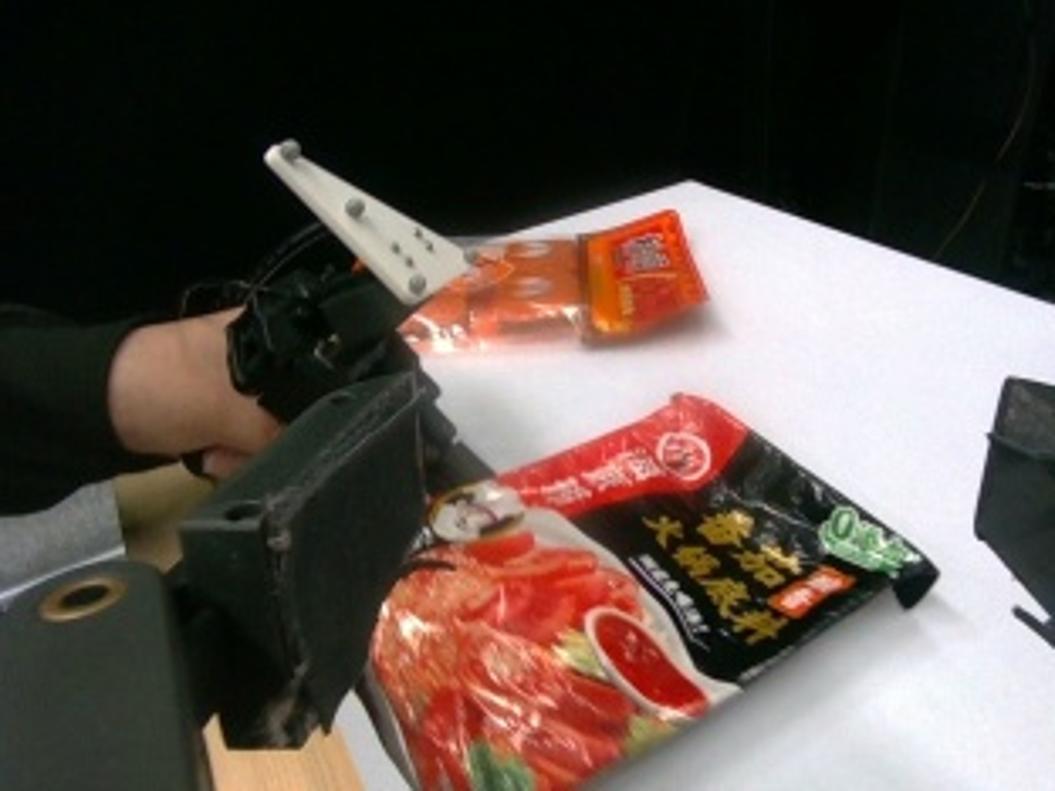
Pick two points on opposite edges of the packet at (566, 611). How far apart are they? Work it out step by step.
Actual size ≈ 19.6 cm
Endpoints: (390, 703), (816, 481)
Size in the image = √((816 - 390)² + (703 - 481)²) = 480 px
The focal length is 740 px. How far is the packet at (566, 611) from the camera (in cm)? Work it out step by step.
Distance = focal length × actual size / size in the image = 740 × 19.6 / 480 = 30.2 cm
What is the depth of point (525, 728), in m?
0.237
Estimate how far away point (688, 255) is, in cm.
57.8
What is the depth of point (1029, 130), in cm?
143.6
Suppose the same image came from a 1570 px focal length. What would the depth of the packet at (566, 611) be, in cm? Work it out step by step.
Distance = focal length × actual size / size in the image = 1570 × 19.6 / 480 = 64.1 cm
